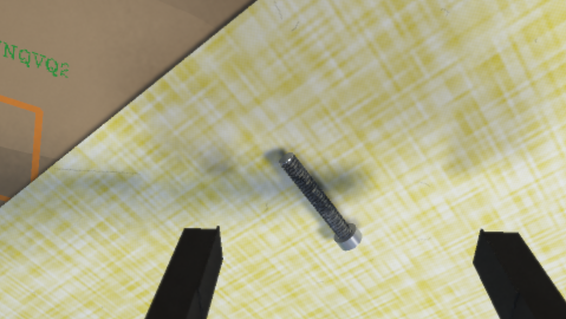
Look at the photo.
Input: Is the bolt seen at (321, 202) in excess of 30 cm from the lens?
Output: no
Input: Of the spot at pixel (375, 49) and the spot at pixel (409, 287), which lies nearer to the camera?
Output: spot at pixel (375, 49)
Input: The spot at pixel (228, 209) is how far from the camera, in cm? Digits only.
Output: 15.7
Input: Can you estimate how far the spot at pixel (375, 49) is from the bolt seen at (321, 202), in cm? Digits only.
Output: 5.2
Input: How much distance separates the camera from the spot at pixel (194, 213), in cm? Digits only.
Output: 15.8
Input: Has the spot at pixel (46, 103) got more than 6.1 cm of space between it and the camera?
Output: yes
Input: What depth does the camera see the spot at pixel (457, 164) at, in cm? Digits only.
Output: 14.4
